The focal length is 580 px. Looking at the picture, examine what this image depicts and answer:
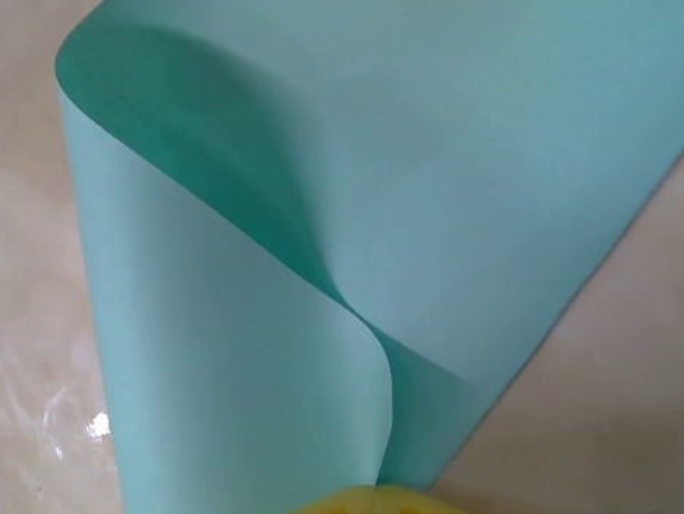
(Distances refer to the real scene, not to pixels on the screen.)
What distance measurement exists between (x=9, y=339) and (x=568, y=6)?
129mm

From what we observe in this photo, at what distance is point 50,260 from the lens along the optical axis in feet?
0.42

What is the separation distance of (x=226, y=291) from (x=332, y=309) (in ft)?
0.07

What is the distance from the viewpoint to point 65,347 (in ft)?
0.41

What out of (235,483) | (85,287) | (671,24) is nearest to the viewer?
(671,24)

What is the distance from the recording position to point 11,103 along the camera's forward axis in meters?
0.13

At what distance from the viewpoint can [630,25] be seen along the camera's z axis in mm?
81

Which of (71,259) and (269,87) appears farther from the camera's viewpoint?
(71,259)

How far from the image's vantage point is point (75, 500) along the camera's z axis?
0.12 meters

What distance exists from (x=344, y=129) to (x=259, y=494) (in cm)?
6.4

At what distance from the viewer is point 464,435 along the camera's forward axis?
0.09 m

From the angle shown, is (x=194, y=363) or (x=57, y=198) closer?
(x=194, y=363)

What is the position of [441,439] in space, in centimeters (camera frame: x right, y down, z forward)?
(1.6, 2.9, 8.8)

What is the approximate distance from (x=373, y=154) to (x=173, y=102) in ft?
0.13

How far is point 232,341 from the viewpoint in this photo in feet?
0.33

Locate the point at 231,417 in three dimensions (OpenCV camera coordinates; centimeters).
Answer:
(-1.9, 2.8, 10.1)

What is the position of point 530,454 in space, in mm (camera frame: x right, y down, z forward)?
(28, 30, 84)

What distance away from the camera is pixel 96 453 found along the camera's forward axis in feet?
0.39

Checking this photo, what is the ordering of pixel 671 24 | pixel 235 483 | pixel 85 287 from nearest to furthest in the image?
pixel 671 24 < pixel 235 483 < pixel 85 287

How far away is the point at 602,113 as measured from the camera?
0.08 m

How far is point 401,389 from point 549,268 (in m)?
0.03

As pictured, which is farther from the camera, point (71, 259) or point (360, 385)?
point (71, 259)
